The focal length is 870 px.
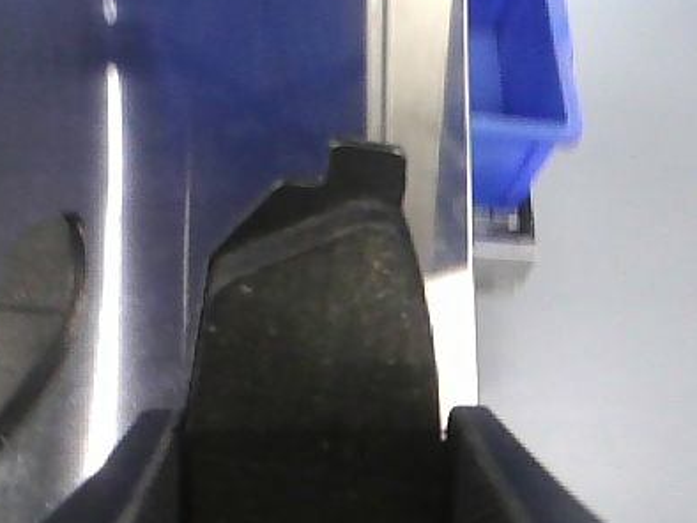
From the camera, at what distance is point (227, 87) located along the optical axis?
0.466 meters

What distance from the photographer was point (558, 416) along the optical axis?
1.227m

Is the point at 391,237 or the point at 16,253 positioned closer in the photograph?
the point at 391,237

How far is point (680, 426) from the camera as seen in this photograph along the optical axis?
123.0cm

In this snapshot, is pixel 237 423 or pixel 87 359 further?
pixel 87 359

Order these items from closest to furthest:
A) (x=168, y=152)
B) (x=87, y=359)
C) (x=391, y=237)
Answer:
(x=391, y=237), (x=87, y=359), (x=168, y=152)

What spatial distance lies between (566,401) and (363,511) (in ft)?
3.846

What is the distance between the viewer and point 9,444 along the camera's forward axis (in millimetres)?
360

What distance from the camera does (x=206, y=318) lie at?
11.5 centimetres

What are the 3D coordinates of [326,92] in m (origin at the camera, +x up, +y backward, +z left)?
(0.089, -0.461, 0.011)

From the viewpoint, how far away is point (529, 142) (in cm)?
107.9

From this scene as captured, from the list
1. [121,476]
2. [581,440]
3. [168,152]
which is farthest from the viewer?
[581,440]

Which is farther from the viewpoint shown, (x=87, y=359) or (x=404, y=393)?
(x=87, y=359)

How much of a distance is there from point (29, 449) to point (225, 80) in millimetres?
216

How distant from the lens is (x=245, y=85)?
1.527 feet

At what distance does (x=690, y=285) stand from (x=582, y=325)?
7.21 inches

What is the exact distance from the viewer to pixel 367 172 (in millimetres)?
184

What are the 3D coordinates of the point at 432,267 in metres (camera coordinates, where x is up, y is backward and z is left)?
(-0.003, -0.403, -0.039)

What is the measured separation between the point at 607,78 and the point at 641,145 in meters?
0.164

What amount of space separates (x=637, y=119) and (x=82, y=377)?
136.3 cm

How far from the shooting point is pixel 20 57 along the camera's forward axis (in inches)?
18.86

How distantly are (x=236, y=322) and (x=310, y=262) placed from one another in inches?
0.50

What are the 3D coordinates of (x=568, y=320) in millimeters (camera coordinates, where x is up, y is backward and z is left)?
(-87, -1296, -321)
